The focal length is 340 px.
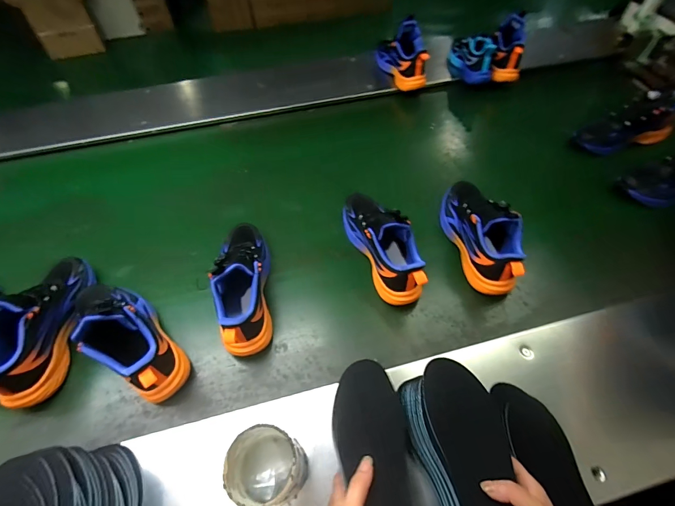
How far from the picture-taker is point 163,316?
0.647m

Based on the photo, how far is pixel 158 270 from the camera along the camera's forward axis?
28.18 inches

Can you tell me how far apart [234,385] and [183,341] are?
133 mm

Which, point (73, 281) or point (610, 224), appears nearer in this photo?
point (73, 281)

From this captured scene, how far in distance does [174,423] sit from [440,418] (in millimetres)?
407

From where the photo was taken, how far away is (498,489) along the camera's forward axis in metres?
0.361

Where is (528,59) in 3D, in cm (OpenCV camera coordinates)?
(103.6, -104.8, 185.8)

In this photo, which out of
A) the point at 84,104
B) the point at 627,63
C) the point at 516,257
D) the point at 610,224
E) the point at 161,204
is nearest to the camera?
the point at 516,257

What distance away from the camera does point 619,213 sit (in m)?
1.004

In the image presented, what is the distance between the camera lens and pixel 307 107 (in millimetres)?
1116

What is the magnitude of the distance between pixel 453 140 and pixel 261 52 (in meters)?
2.064

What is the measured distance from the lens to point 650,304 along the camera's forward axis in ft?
3.416

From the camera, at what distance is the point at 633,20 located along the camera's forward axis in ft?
4.432

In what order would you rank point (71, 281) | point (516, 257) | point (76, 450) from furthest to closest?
1. point (71, 281)
2. point (516, 257)
3. point (76, 450)

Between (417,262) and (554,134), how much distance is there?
33.81 inches

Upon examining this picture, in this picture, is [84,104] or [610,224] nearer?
[610,224]

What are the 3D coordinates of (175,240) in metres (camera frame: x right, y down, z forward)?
(-0.366, -0.027, 0.773)

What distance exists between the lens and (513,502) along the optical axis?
0.355 m

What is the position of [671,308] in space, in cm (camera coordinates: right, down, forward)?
(95.9, 15.8, 98.3)

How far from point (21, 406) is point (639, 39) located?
2.123 meters

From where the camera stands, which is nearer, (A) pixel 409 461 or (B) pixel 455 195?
(A) pixel 409 461

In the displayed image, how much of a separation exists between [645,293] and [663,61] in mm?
987

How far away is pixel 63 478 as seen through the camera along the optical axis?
38.6 cm
